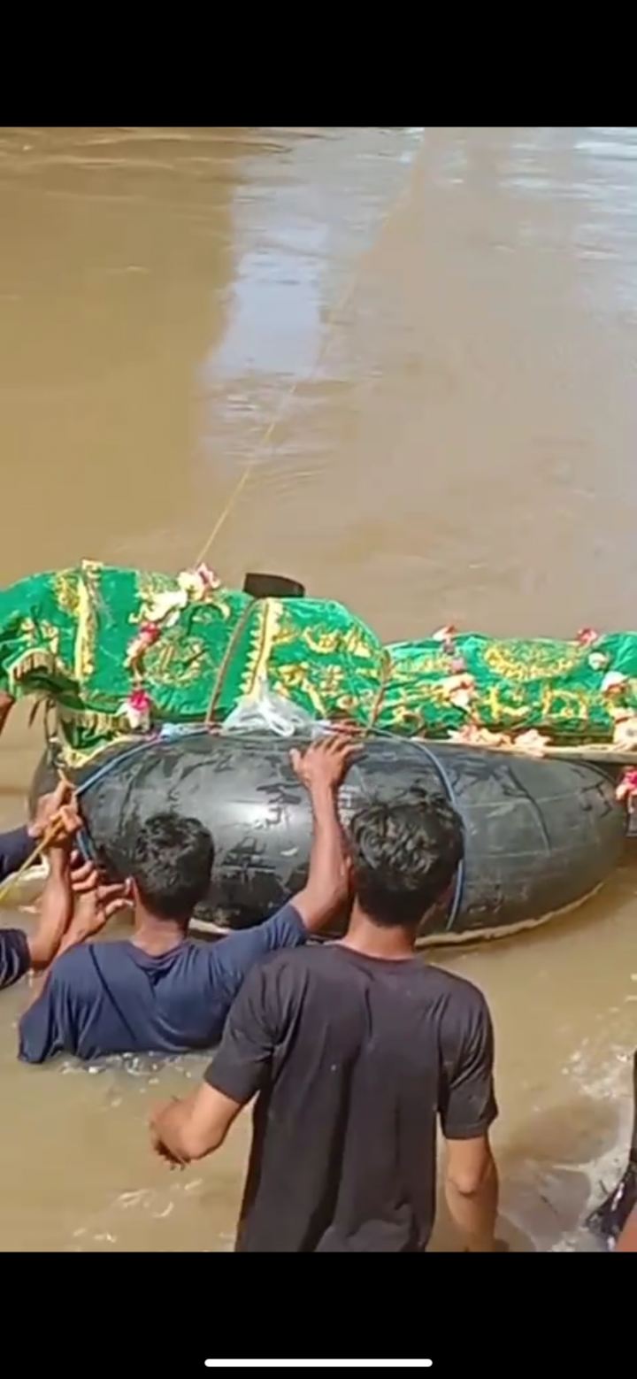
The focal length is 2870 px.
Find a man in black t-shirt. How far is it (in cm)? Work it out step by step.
Pixel: (358, 1063)
Opposite edges: (321, 1250), (409, 798)
Size in pixels = √((409 - 321)² + (1250 - 798)²) = 460 px
Real size ≈ 75.6 cm
Distance from the camera = focal length · real size / size in pixels = 2870 · 75.6 / 460 = 471.7 cm
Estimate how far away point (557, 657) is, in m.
6.202
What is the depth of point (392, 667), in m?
6.066
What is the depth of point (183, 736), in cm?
592.2
